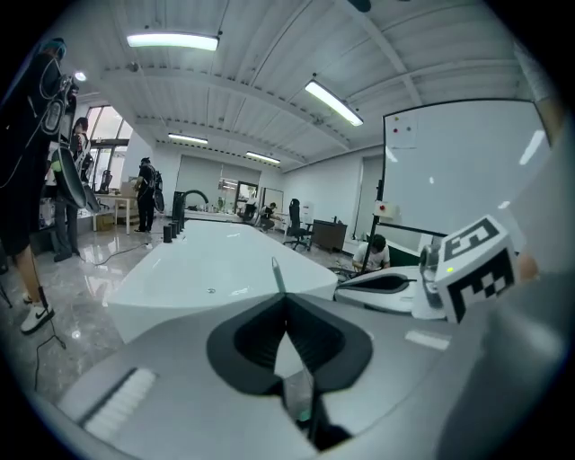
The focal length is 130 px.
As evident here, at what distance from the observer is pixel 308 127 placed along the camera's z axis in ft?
8.85

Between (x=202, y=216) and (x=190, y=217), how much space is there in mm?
473

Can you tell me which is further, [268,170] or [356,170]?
[268,170]

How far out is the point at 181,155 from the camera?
378.8 centimetres

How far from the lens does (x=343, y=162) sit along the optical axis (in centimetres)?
348.8

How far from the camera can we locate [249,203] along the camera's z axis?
516.8cm

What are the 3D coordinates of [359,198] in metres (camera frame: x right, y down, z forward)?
(1.867, -0.838, 3.131)

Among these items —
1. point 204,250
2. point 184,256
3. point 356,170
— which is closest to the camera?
point 184,256

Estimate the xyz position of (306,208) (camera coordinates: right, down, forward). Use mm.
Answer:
(702, -750, 4477)

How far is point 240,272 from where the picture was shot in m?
0.44

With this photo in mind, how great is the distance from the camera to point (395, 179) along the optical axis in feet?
2.42

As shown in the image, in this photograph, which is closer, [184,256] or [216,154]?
[184,256]

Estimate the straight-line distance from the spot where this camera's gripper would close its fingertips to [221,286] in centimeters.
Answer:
30.6

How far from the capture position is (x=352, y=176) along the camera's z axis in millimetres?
3267

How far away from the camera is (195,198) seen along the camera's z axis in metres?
4.71

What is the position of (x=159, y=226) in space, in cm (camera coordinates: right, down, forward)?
(-327.6, -11.3, 277.4)

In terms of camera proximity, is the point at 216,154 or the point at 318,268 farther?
the point at 216,154

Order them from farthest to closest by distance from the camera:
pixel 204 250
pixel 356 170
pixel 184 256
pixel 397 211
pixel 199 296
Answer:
pixel 356 170 → pixel 397 211 → pixel 204 250 → pixel 184 256 → pixel 199 296

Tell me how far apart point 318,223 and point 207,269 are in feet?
10.78

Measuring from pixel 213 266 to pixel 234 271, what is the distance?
0.280 feet

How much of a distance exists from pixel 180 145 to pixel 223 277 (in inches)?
227.62

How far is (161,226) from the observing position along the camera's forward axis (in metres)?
2.81

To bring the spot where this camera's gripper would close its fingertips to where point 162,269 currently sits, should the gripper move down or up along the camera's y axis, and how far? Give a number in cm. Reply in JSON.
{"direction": "down", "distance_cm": 6.6}

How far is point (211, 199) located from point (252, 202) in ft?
5.10

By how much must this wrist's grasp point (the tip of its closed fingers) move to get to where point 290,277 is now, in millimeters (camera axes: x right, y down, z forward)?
(9, 110, 356)

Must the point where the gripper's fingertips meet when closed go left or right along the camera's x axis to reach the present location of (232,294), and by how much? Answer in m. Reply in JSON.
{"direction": "left", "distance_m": 0.142}

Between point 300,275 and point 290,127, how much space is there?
139.79 inches
